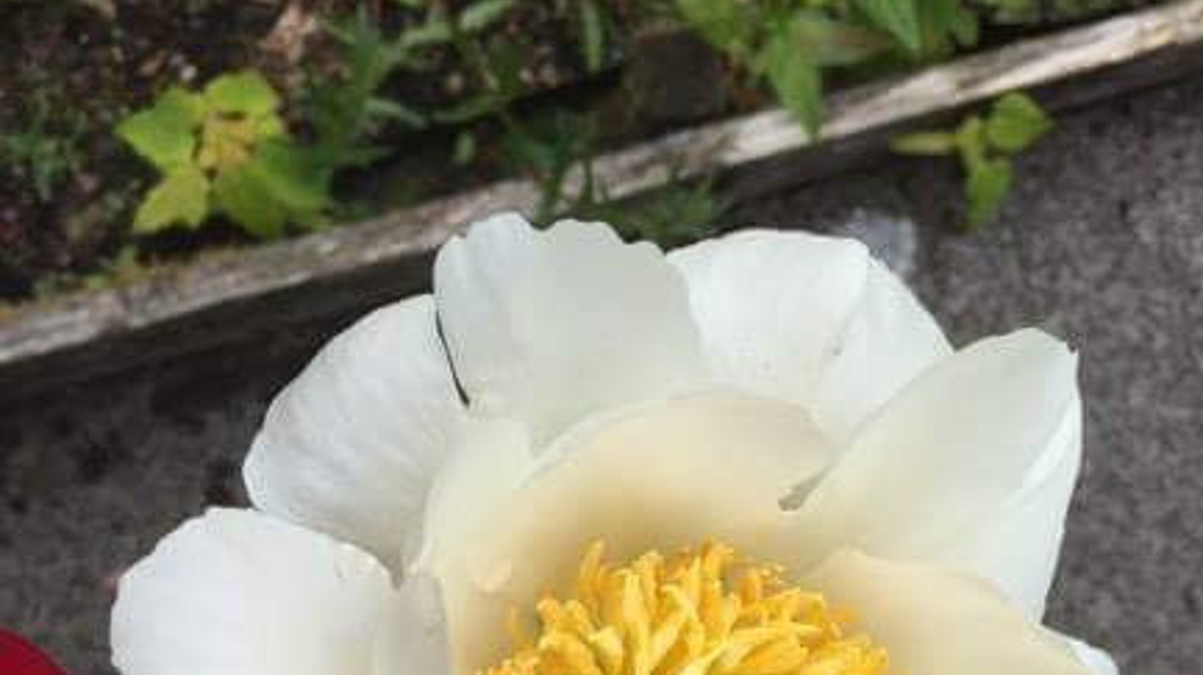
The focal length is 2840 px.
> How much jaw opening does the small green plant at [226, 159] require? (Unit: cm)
That'd be about 6.1 centimetres.
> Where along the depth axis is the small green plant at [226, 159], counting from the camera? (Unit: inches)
Roughly 30.6 inches.
